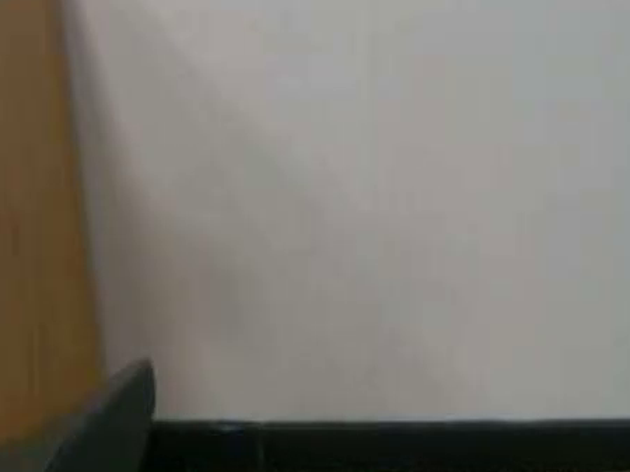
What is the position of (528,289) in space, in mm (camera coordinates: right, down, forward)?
(208, 38, 645)

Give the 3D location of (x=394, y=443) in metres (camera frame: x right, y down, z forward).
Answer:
(0.083, 0.161, 0.697)

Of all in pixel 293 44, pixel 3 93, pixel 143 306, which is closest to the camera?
pixel 3 93

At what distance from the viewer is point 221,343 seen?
0.69 meters

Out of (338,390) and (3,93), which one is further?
(338,390)

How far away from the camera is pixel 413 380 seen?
0.68 metres

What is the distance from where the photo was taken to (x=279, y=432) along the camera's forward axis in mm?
705

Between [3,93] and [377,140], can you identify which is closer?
[3,93]

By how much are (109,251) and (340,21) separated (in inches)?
10.76

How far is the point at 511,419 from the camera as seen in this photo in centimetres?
68.5

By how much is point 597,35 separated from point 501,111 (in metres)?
0.09

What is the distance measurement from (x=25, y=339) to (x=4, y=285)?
4.5 cm

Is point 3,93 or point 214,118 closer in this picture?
point 3,93

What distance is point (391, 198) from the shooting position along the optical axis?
633 millimetres

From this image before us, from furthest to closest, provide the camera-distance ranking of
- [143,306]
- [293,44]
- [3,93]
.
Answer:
[143,306], [293,44], [3,93]

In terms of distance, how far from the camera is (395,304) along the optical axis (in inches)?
25.99

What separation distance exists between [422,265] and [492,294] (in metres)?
0.07

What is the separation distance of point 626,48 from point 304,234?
1.030ft

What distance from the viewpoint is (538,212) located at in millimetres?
624

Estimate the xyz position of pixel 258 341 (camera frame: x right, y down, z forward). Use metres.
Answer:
(-0.055, 0.079, 0.683)

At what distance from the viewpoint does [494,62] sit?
0.59m

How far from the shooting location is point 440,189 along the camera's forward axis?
626mm

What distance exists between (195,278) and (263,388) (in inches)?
4.33
